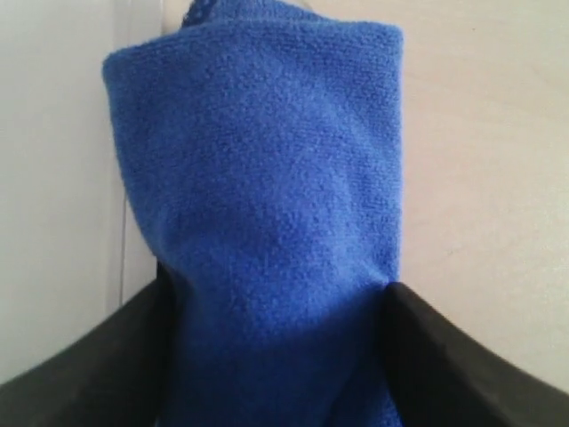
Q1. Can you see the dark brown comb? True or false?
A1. false

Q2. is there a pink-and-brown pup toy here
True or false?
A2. false

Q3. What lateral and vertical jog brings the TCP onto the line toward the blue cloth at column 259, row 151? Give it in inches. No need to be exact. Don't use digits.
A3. left by zero inches and up by two inches

